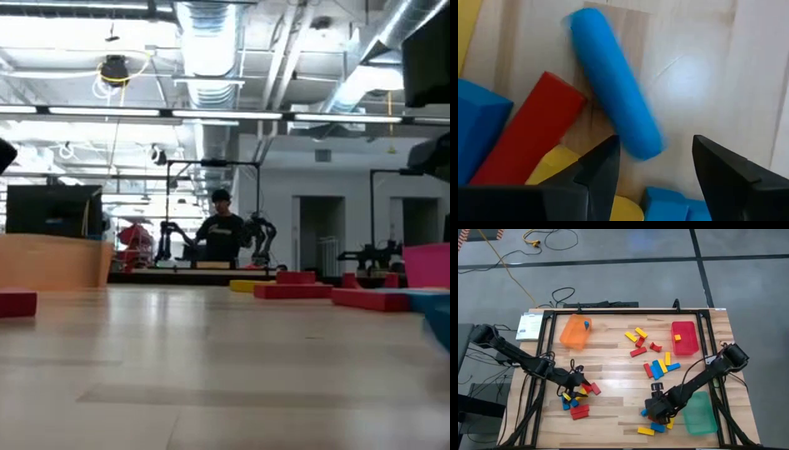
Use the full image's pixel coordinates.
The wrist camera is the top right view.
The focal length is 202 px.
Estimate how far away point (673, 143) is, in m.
0.124
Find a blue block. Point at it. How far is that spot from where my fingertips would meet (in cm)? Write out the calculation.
Where the fingertips would meet: pixel (656, 144), depth ≈ 10.9 cm
Blue block: pixel (616, 101), depth ≈ 10.5 cm
Forward = object depth - fingertip depth = 10.5 - 10.9 = -0.4 cm
Right of the fingertips ≈ -2.1 cm
Down from the fingertips ≈ -2.3 cm
Distance = √(forward² + right² + down²) = √((-0.4)² + (-2.1)² + (-2.3)²) = 3.1 cm
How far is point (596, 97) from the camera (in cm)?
11.8
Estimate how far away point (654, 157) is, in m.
0.124
